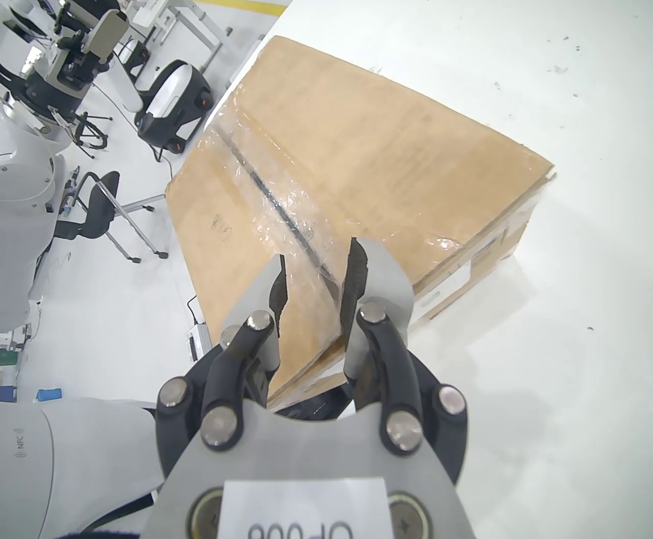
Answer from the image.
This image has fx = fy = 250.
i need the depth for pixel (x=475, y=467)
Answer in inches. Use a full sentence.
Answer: Measured from the camera, pixel (x=475, y=467) is 8.4 in away.
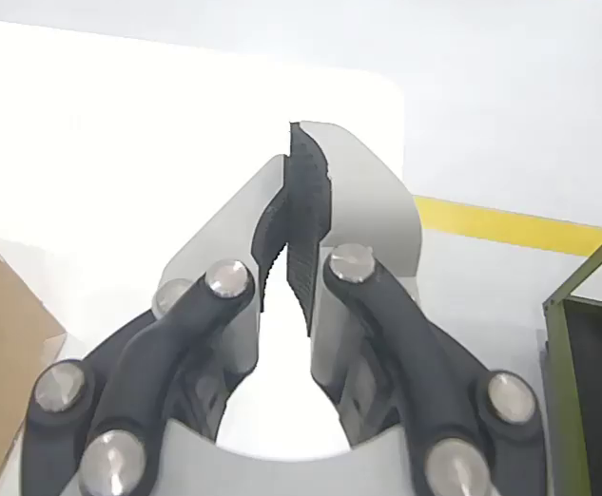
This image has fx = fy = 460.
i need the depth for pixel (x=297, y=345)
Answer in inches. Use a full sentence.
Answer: Measured from the camera, pixel (x=297, y=345) is 14.1 in away.
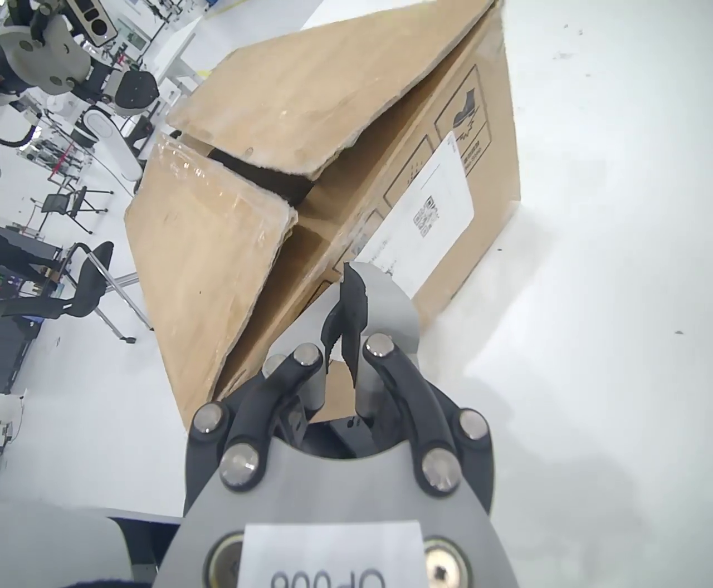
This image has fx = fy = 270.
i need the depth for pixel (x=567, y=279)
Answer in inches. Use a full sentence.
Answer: Measured from the camera, pixel (x=567, y=279) is 7.5 in away.
